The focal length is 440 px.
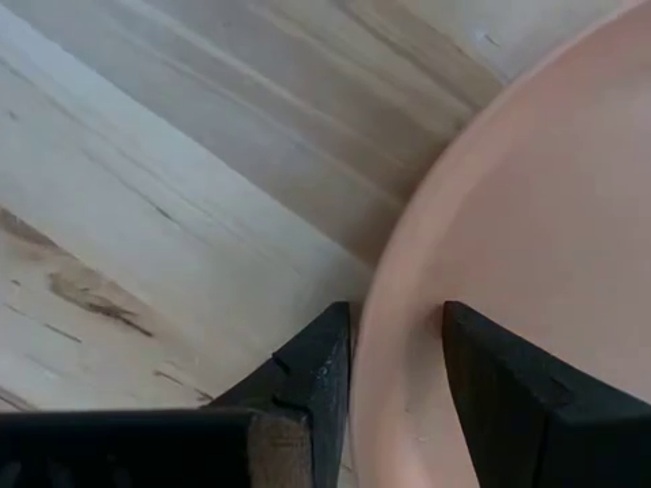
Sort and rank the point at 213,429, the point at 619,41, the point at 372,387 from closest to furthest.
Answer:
1. the point at 213,429
2. the point at 619,41
3. the point at 372,387

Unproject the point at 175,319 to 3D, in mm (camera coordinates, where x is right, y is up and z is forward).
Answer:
(-40, -20, 122)

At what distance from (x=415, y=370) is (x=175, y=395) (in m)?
0.068

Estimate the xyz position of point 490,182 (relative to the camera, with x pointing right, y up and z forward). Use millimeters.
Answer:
(39, 15, 101)

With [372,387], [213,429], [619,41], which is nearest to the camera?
[213,429]

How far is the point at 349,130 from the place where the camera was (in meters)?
0.104

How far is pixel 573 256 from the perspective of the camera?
10.3 centimetres

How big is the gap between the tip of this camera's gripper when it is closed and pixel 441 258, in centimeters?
1.7

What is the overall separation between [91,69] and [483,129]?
9.5 cm

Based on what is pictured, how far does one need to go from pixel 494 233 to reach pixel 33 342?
0.130 m

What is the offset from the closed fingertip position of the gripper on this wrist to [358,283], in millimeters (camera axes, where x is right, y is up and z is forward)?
(-12, 8, 5)

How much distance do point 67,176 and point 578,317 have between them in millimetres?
136

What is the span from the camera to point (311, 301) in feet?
0.378

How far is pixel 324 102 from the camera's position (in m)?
0.104

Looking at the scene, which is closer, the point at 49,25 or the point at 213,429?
the point at 213,429

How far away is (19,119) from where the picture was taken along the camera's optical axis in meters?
0.117

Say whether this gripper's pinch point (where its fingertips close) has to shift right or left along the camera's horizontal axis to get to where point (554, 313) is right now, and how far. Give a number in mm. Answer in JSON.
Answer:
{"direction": "right", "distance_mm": 38}

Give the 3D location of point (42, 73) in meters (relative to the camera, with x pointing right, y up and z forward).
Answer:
(-0.069, 0.042, 0.113)

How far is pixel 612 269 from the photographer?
102 millimetres

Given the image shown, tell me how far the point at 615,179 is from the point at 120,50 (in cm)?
12.2

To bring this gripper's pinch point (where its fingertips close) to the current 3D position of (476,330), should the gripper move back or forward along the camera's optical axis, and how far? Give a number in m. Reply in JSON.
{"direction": "back", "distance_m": 0.022}

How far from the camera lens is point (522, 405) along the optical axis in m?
0.064

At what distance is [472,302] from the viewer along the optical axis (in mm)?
109

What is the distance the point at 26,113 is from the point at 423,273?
107 millimetres

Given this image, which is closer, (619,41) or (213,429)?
(213,429)

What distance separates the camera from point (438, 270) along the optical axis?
0.108 meters

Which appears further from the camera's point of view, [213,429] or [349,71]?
[349,71]
